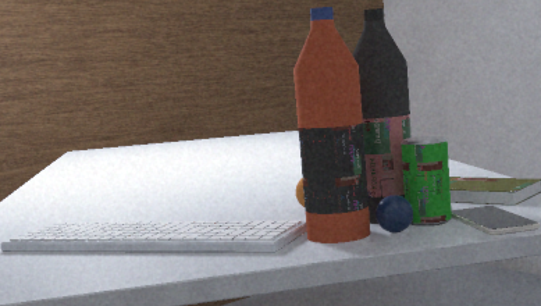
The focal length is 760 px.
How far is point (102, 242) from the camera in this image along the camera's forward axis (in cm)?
109.9

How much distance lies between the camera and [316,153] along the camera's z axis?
1.008 metres

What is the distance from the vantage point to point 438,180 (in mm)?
1052

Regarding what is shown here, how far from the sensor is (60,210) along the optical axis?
1.501m

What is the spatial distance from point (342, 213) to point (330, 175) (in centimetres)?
5.3

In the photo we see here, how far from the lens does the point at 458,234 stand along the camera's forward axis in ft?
3.264

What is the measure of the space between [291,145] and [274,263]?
1438 mm

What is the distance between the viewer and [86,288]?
2.995 ft

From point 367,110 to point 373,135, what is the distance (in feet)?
0.121

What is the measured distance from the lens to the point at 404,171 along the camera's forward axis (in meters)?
1.077

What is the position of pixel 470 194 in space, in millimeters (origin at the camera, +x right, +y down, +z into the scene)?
(320, 65, 1195)

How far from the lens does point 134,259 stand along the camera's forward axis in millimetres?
1037

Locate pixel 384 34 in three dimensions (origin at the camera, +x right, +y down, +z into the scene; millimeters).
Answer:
(165, -172, 1100)

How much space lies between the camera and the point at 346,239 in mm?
1014

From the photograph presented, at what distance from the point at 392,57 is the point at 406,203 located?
21.5cm

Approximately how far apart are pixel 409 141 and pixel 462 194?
201mm

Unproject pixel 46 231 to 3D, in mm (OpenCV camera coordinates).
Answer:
(-336, 120, 1205)
